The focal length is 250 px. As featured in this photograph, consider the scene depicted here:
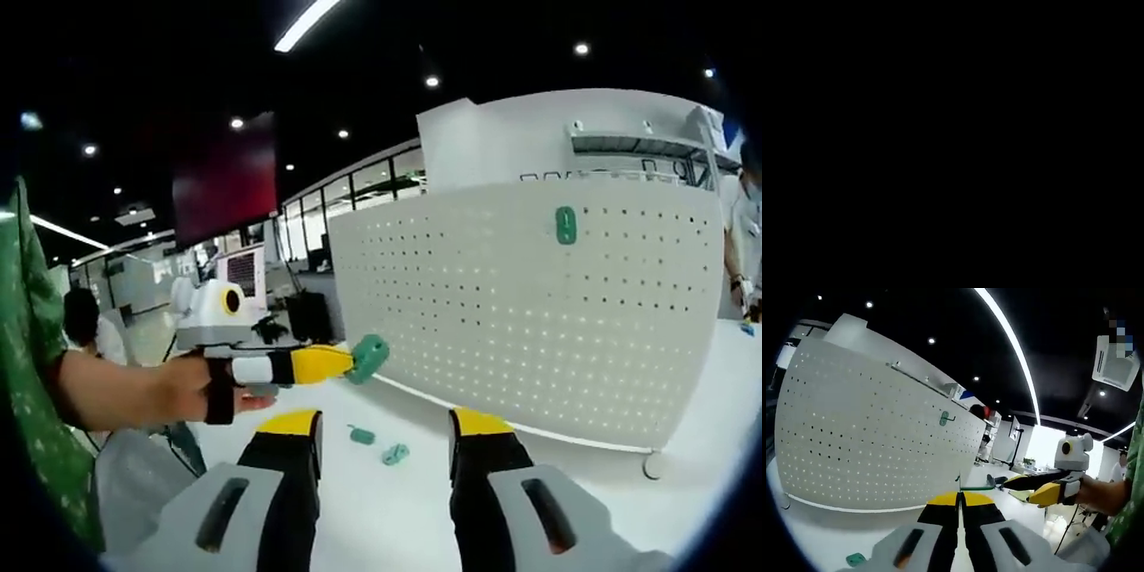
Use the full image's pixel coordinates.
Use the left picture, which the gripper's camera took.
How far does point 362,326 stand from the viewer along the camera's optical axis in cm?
55.5

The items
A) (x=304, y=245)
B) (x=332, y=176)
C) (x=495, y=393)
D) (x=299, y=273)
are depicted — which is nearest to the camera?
(x=495, y=393)

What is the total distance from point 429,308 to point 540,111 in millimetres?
2793

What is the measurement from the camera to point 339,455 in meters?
0.342

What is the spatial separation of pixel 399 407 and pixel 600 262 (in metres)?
0.415

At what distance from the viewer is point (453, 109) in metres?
2.216

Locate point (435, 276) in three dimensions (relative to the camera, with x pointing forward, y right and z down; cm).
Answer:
(38.4, 7.7, -2.8)

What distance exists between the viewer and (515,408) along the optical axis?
1.081ft

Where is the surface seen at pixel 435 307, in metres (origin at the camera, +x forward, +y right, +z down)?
(0.399, 0.080, 0.019)

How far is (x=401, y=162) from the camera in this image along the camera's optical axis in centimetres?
364.0

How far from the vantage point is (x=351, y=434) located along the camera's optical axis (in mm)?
382

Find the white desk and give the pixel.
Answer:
(391, 512)

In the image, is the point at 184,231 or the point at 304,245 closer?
the point at 184,231

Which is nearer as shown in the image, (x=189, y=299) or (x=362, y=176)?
(x=189, y=299)

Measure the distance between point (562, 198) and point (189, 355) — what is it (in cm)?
42.4

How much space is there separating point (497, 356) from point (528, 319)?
0.259 feet

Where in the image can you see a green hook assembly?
(370, 357)

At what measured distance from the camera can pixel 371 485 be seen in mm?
277

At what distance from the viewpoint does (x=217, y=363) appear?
0.572ft
